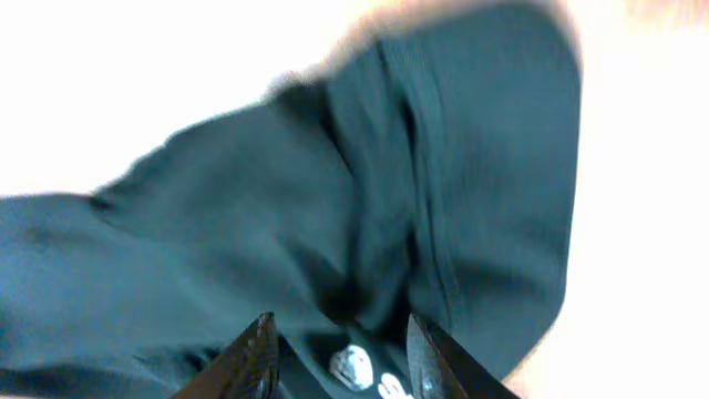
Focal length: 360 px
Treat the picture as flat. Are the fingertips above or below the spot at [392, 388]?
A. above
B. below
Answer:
A.
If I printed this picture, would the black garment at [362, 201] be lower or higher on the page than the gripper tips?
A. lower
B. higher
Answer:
B.
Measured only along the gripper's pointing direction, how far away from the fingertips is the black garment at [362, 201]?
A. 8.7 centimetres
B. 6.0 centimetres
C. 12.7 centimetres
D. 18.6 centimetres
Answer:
A.
